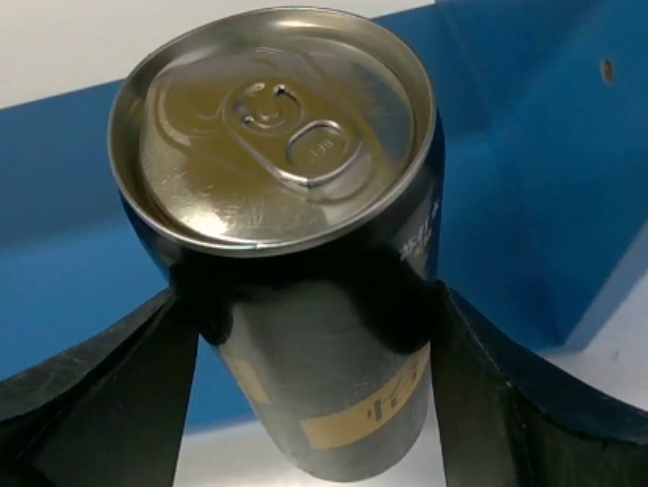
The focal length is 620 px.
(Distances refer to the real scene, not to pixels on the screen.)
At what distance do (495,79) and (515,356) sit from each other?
18.7 cm

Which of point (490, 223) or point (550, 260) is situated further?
point (490, 223)

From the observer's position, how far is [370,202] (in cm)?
9.6

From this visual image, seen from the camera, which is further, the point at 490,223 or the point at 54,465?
the point at 490,223

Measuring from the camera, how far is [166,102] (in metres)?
0.111

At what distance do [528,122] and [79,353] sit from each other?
182 millimetres

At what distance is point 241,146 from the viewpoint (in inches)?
4.12

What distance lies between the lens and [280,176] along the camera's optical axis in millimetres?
101

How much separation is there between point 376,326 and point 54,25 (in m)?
0.368

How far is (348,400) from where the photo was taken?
0.142 m

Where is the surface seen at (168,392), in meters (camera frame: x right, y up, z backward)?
(-0.030, -0.029, -0.121)

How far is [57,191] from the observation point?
325mm

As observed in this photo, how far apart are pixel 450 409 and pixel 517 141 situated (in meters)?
0.157

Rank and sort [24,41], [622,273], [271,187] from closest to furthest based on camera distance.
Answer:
[271,187] < [622,273] < [24,41]

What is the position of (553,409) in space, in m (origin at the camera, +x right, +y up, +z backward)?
(0.028, -0.020, -0.075)

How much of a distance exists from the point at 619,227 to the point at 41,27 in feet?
1.232

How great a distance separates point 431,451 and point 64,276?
0.189m

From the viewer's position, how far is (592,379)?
25.2 cm

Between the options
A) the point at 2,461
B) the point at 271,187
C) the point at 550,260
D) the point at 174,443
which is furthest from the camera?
the point at 550,260

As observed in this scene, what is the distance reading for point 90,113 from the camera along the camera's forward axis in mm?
347

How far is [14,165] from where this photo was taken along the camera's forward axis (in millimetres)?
337

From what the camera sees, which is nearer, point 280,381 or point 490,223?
point 280,381

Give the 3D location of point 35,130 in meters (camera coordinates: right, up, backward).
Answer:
(-0.164, 0.064, -0.347)
